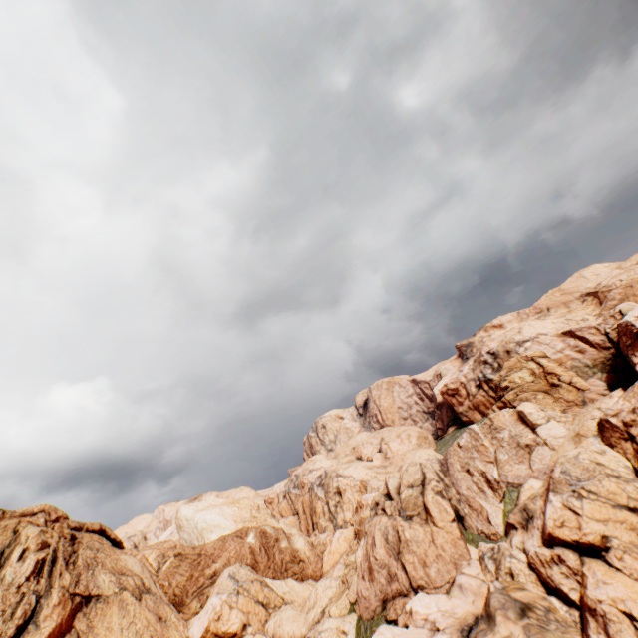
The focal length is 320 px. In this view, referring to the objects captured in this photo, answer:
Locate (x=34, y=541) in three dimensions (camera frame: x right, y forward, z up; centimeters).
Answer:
(-2897, 3247, -2268)

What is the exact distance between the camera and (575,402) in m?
29.3

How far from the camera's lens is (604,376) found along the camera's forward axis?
93.1ft

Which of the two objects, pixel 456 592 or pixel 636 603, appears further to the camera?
pixel 456 592

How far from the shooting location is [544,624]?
1748 cm

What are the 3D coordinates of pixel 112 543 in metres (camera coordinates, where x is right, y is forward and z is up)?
(-31.10, 47.97, -33.80)

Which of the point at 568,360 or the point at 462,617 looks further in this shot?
the point at 568,360

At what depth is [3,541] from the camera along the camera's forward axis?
32750 millimetres

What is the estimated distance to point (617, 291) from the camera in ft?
97.2

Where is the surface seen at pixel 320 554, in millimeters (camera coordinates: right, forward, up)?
(268, 57094, -42196)

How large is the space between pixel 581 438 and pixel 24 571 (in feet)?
166

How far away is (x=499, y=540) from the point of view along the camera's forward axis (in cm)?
2497

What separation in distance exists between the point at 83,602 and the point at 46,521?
12.1 m

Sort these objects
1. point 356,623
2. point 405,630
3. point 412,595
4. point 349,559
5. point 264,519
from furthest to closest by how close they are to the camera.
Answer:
point 264,519
point 349,559
point 356,623
point 412,595
point 405,630

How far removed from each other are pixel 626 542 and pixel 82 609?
46320mm

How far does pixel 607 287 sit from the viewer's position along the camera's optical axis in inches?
2773

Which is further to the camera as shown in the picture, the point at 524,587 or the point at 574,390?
the point at 574,390

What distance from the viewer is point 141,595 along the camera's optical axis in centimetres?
3606

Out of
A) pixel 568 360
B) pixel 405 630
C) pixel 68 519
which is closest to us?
pixel 405 630

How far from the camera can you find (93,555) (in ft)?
119

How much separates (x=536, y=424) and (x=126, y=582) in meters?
47.0

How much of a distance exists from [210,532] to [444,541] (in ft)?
151

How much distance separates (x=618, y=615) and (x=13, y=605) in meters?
45.4
